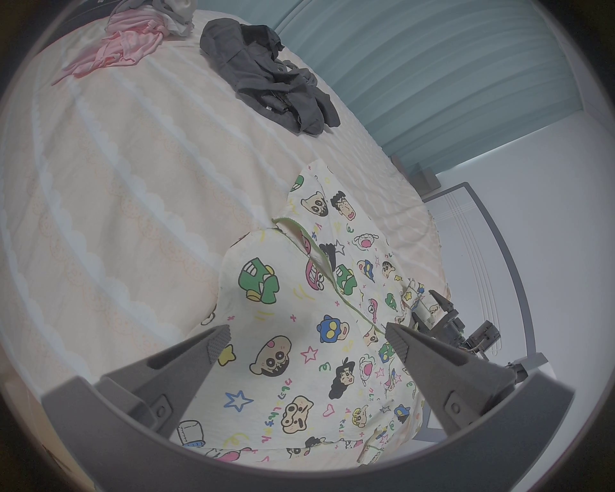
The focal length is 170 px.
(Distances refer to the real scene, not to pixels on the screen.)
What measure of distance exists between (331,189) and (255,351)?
289 millimetres

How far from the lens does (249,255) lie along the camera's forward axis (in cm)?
16.6

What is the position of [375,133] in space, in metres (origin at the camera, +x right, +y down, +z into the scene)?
(0.563, -0.908, 1.123)

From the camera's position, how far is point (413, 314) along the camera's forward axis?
390 mm

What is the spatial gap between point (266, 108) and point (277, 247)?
293 millimetres

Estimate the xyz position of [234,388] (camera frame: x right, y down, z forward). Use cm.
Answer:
(-6.5, 13.1, 11.6)

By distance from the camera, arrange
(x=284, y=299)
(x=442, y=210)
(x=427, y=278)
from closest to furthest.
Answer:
1. (x=284, y=299)
2. (x=427, y=278)
3. (x=442, y=210)

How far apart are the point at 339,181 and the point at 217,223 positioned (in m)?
0.28

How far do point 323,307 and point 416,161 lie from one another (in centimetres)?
166.5

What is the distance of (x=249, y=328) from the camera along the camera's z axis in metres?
0.15

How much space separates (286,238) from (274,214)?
0.128 feet

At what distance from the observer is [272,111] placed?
268 millimetres

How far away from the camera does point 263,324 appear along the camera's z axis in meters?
0.16

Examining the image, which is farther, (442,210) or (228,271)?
(442,210)

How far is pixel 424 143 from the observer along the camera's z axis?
3.549ft

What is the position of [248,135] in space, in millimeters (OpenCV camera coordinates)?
(-88, -171, 218)

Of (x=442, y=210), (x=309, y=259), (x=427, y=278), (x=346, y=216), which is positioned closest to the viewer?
(x=309, y=259)

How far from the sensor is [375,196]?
48.7 cm

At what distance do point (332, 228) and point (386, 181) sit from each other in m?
0.54

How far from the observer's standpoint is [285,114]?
0.28m

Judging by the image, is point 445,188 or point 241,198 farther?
point 445,188

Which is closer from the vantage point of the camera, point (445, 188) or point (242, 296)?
point (242, 296)

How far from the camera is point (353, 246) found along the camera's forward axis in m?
0.31
